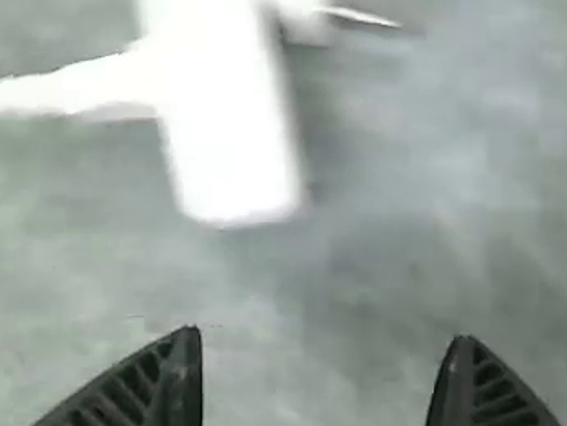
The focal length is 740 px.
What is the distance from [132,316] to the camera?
16.6 cm

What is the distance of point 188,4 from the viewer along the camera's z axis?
154 mm

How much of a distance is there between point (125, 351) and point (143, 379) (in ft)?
0.178

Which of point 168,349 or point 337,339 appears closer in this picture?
point 168,349

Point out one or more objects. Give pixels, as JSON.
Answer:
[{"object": "white two-prong plug", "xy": [219, 87]}]

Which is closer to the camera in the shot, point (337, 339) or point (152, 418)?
point (152, 418)

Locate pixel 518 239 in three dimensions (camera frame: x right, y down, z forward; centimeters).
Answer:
(5.3, 0.6, 17.0)

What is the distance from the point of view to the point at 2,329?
166mm

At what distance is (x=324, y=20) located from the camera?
0.169m

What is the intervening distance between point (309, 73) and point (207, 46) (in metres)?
0.028

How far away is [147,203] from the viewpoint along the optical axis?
16.9cm

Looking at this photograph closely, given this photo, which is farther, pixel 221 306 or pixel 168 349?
pixel 221 306

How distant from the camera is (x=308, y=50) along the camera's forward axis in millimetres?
172

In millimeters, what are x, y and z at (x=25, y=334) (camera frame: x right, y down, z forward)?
(-58, 27, 166)

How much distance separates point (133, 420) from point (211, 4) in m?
0.087

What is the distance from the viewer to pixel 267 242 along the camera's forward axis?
169mm

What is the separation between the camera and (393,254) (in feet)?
0.553

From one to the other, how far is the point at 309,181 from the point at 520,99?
5.2cm
